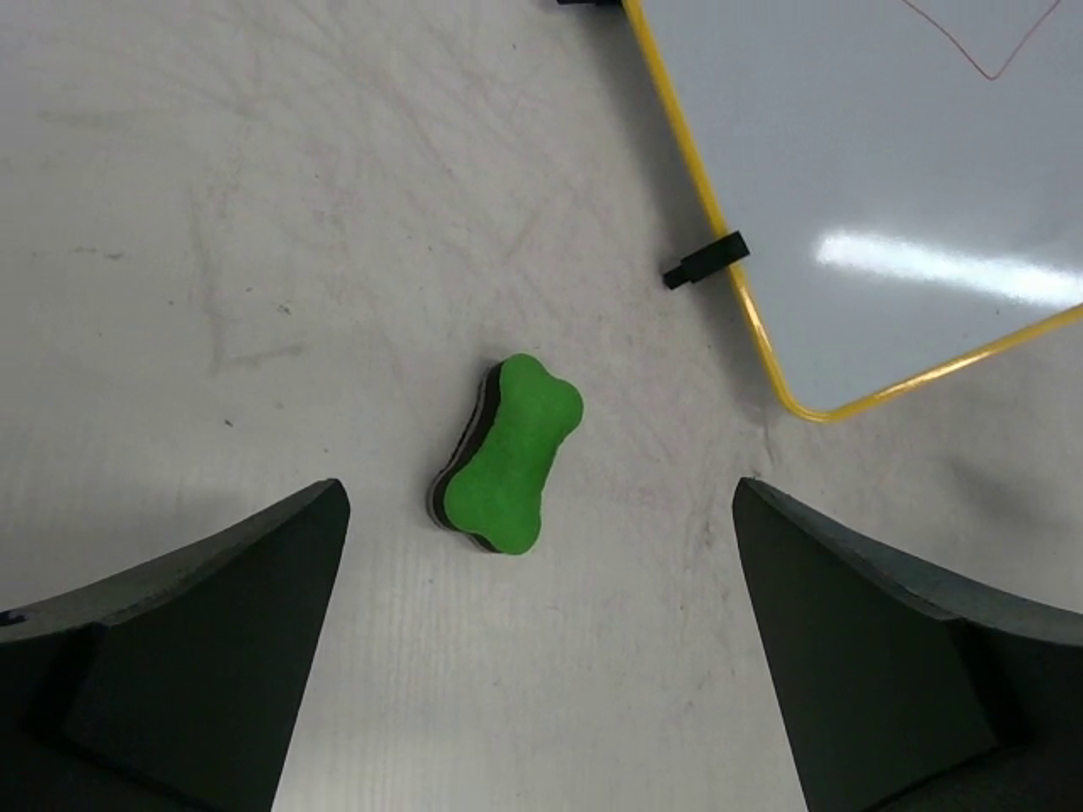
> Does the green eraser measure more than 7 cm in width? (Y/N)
N.
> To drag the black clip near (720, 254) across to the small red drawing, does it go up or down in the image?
up
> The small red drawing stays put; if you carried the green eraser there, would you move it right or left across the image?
right
